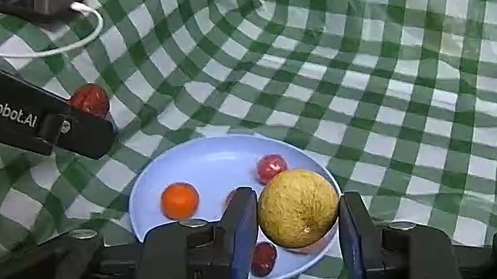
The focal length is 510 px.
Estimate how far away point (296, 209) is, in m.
0.134
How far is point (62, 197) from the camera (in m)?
0.458
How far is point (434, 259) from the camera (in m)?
0.084
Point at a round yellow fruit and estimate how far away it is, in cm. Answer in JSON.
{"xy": [297, 208], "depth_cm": 13.4}
